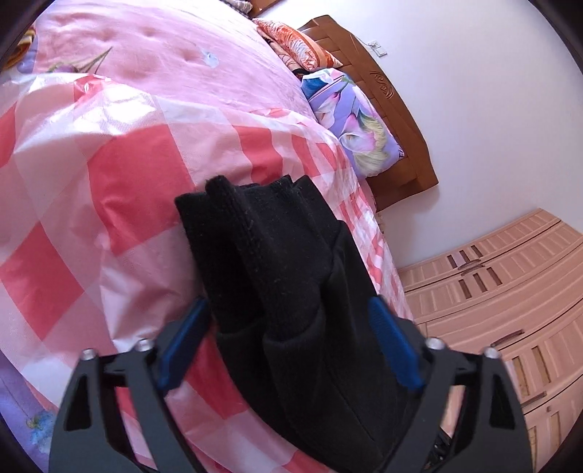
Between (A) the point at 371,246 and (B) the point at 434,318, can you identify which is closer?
(A) the point at 371,246

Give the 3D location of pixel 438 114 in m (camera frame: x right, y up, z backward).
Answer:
(1.205, 1.024, -1.319)

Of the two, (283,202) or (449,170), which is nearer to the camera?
(283,202)

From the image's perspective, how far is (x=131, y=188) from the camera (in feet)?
0.267

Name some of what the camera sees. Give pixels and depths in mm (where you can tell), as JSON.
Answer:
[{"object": "wardrobe", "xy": [510, 309]}, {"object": "pants", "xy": [276, 262], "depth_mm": 89}]

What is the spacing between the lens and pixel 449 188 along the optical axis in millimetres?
1499

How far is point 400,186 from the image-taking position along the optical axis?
1.559m

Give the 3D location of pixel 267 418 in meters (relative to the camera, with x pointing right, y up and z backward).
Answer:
(-0.013, -0.101, -0.098)

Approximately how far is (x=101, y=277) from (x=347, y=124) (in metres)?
1.183

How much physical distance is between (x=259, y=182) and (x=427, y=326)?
1383 millimetres

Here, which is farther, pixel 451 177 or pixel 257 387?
pixel 451 177

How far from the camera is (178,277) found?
0.297 ft

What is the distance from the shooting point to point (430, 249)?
5.680 ft

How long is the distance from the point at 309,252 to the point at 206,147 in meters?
0.087

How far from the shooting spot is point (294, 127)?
0.867 feet

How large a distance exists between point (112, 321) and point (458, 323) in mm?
1436

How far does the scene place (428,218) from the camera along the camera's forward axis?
1.657 m

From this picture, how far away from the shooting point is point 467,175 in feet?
4.565
